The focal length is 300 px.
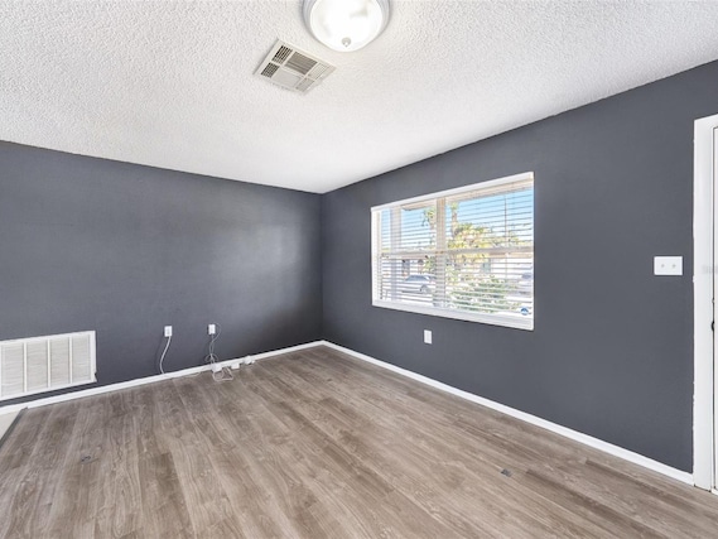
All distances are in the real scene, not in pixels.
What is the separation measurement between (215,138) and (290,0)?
1629 mm

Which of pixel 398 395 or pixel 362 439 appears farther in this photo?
pixel 398 395

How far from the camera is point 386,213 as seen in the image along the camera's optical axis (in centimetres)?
387

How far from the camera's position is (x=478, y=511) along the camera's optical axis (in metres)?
1.61

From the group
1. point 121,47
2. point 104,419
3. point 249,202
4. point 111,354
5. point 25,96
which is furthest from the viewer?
point 249,202

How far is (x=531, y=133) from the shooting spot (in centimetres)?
250

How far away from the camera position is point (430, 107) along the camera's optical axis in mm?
2199

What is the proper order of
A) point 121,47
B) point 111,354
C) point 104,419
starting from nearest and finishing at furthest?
point 121,47 < point 104,419 < point 111,354

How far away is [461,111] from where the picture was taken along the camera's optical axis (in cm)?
227

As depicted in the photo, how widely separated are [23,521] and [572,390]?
11.2ft

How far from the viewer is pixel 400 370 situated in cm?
353

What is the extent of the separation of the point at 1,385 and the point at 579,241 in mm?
4851

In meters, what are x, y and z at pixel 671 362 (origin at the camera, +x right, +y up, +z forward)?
(1.88, -0.56, 1.92)

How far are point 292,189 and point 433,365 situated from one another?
3.09m

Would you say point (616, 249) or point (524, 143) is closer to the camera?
point (616, 249)

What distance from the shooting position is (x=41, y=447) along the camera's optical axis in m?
2.02

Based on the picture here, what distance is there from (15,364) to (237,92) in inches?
121

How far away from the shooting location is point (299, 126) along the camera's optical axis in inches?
95.4

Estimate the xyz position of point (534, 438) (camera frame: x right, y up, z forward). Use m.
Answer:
(1.27, -1.23, 2.26)

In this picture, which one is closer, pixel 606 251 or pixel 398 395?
pixel 606 251

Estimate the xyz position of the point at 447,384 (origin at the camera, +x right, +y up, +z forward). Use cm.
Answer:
(87, -116, 307)

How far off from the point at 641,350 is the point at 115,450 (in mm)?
3594

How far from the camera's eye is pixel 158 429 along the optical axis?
2.28 m
